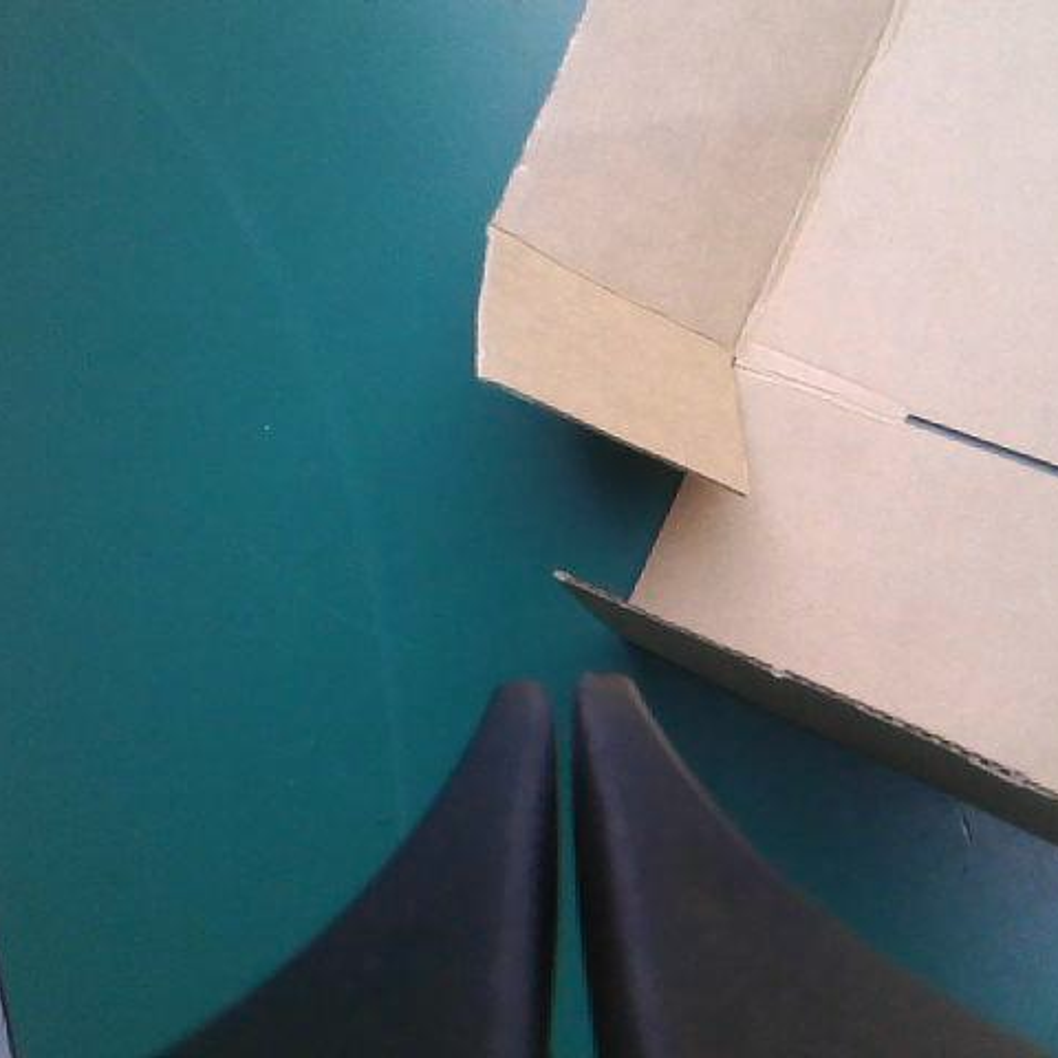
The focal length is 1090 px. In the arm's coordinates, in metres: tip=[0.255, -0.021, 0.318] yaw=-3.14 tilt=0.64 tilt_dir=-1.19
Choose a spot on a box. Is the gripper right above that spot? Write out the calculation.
Box: pixel (907, 270)
Going straight down, the gripper lands at: (759, 732)
Error right in the picture ≈ 0.059 m
Error up in the picture ≈ 0.150 m
Picture right, in the arm's axes = (cos(yaw), sin(yaw)) = (cos(-3.14), sin(-3.14)) = (-1.000, -0.002)
Picture up, in the arm's axes = (-sin(yaw), cos(yaw)) = (0.002, -1.000)
Move = error right × picture right + error up × picture up = 0.059 × (-1.000, -0.002) + 0.150 × (0.002, -1.000) = (-0.059, -0.150) m
New position = tip + move = (0.255, -0.021) + (-0.059, -0.150) = (0.196, -0.171) m
Length of the move = √((-0.059)² + (-0.150)²) = 0.161 m
Lined up (within 0.02 m)? 0.161 ≥ 0.02, so no
